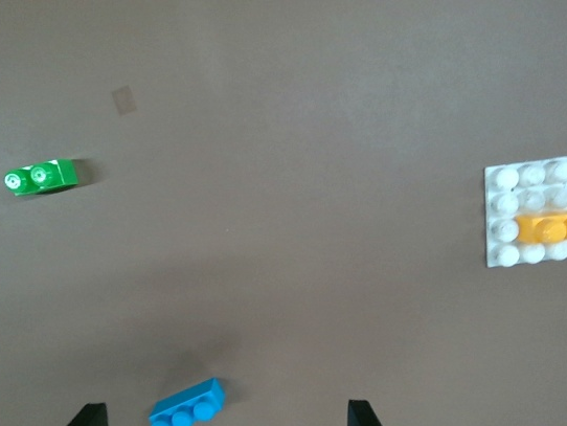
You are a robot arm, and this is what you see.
The blue brick seen at x=200, y=402 on the left side of the tool? (yes/no) Answer: yes
Give the fingertip-relative position of the glossy green stud brick seen at x=53, y=175, gripper frame. Report lengths in inches. Answer: The end effector reaches the glossy green stud brick seen at x=53, y=175 with its fingertips after moving 8.8in left, 5.1in up and 12.4in forward.
Tell me how much farther the gripper must advance to line up with the blue brick seen at x=200, y=402. Report lengths in inches. Answer: The along-axis distance from the fingertips to the blue brick seen at x=200, y=402 works out to 13.8in.
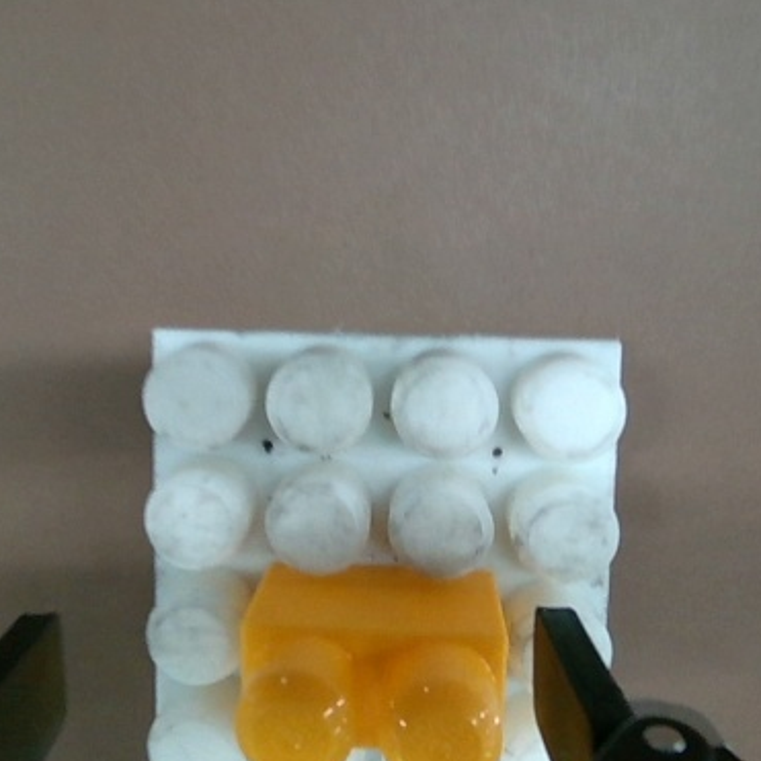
The yellow block seen at x=372, y=655 on the left side of the tool? (yes/no) Answer: no
Tell me how much farther the gripper must advance to line up with the yellow block seen at x=372, y=655. Report lengths in inches. Answer: The along-axis distance from the fingertips to the yellow block seen at x=372, y=655 works out to 0.5in.
